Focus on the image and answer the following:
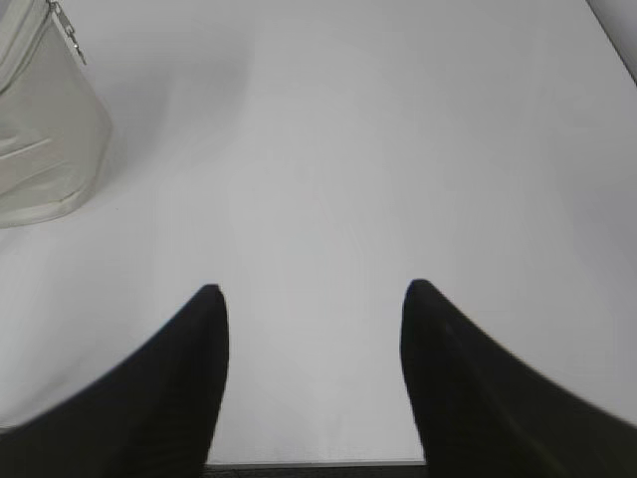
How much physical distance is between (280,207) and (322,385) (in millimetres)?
165

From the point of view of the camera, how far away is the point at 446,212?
0.426 metres

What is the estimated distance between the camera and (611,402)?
32.7 cm

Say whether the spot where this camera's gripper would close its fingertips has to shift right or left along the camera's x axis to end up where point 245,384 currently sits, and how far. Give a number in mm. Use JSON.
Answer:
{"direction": "left", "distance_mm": 53}

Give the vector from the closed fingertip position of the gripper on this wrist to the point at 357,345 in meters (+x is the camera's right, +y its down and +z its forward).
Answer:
(0.029, 0.067, 0.241)

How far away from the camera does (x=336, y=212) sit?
43.5 cm

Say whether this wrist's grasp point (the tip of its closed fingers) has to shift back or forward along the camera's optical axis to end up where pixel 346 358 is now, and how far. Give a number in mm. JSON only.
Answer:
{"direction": "forward", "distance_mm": 236}

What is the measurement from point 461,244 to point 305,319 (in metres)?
0.143

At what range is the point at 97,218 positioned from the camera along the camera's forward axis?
1.488ft

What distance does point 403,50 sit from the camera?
0.563m

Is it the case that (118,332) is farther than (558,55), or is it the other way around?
(558,55)

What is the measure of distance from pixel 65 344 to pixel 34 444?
366 millimetres

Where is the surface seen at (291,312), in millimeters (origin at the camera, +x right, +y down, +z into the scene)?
(-23, 71, 382)

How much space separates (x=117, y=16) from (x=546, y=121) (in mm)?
547

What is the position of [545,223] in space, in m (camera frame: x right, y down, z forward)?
(0.189, 0.002, 0.412)

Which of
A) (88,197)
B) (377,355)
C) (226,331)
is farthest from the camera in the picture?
(88,197)

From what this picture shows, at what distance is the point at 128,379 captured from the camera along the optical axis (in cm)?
7.9

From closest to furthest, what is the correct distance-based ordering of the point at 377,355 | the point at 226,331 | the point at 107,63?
the point at 226,331 → the point at 377,355 → the point at 107,63

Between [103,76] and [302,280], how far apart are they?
37.3 cm

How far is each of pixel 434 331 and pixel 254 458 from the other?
27.5cm

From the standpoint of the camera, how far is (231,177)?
1.541 feet

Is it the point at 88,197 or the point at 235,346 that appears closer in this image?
the point at 235,346

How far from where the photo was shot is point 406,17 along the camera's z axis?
601 mm

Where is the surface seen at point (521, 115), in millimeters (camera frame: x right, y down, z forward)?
(199, -105, 488)

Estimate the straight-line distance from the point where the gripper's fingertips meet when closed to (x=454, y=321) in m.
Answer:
0.038

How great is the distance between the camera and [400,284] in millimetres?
389
